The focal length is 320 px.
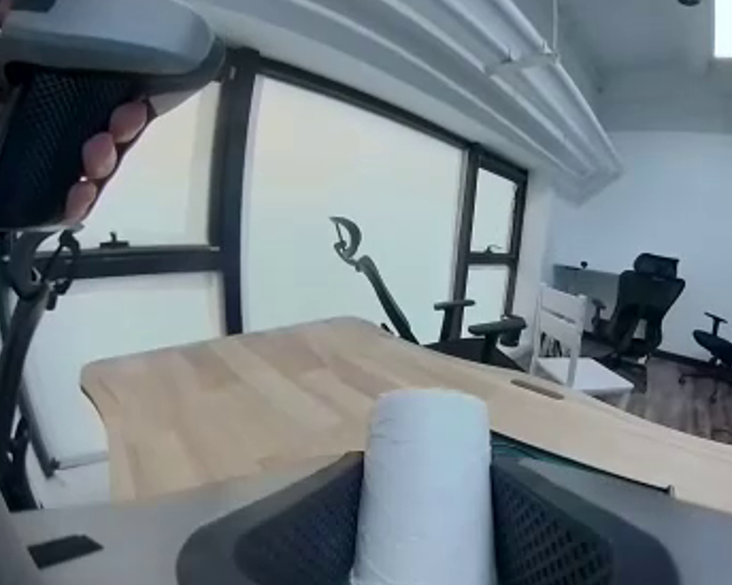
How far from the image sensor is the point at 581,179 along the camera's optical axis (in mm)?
3172

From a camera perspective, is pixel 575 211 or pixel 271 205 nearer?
pixel 271 205

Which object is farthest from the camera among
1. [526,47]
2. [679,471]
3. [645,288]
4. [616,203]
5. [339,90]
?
[616,203]

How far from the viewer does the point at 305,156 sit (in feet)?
5.144

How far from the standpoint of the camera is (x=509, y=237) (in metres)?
2.884

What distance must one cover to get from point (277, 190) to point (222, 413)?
48.33 inches

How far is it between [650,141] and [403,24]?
3.248 meters

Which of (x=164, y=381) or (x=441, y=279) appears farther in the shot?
(x=441, y=279)

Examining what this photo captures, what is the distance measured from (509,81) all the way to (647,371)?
116.21 inches

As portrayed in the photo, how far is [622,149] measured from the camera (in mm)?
2757

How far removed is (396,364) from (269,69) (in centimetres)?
142.6

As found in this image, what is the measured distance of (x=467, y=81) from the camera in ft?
5.265

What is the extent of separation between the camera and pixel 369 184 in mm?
1828

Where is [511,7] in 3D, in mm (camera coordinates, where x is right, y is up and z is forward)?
(535, 1179, 956)

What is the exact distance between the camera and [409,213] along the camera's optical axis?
205.9 cm

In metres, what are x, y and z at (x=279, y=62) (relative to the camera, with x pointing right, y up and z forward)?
(-0.439, 1.059, 1.324)

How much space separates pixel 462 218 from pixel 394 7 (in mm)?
1535

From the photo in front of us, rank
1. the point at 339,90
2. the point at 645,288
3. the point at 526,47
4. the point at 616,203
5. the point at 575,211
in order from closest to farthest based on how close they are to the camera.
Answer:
1. the point at 526,47
2. the point at 339,90
3. the point at 645,288
4. the point at 616,203
5. the point at 575,211

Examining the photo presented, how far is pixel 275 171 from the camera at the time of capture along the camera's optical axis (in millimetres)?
1497

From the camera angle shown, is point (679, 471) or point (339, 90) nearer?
point (679, 471)

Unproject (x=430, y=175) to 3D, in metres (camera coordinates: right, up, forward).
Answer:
(0.430, 0.814, 2.105)

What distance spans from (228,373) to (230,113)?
1.106 metres

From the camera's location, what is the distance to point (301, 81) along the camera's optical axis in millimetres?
1427
